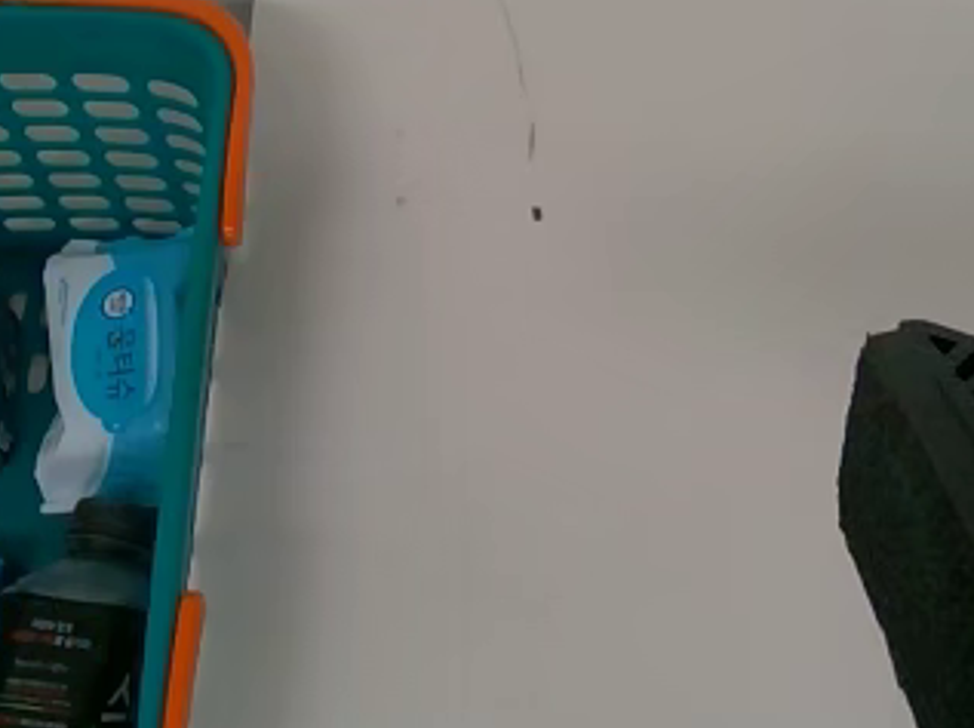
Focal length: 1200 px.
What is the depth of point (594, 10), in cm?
55.0
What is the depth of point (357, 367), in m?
0.470
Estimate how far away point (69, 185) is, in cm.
59.7
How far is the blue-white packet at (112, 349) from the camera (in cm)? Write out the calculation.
Real size ≈ 12.2 cm
Edges: (107, 495), (116, 243)
Size in the image = √((116 - 107)² + (495 - 243)²) = 252 px
Distance = focal length · real size / size in the image = 1200 · 12.2 / 252 = 58.1 cm
